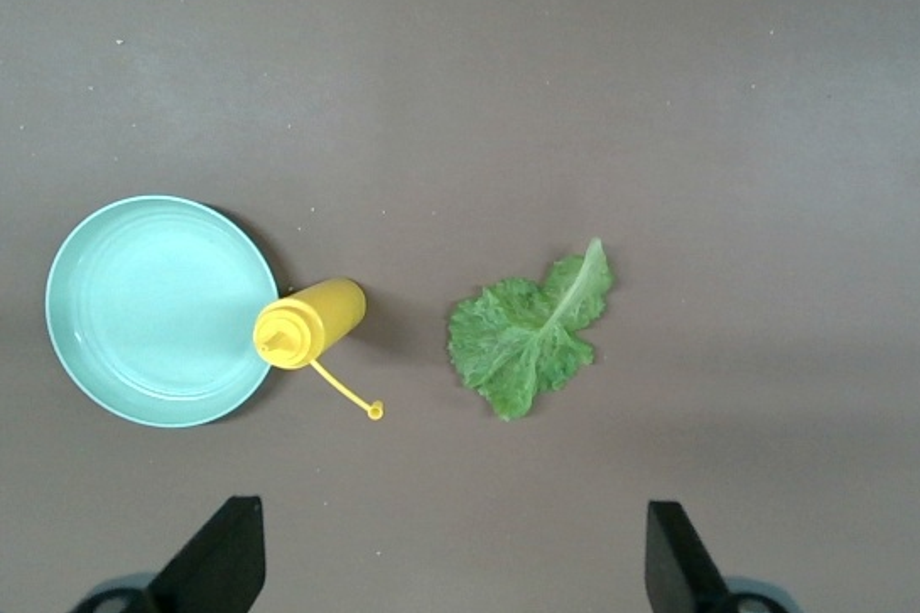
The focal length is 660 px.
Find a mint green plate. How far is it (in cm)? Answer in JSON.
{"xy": [159, 287], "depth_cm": 56.3}
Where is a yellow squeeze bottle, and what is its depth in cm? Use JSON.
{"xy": [303, 325], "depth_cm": 42.2}
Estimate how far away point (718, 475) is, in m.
0.590
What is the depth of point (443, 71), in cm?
54.4
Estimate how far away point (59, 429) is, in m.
0.586
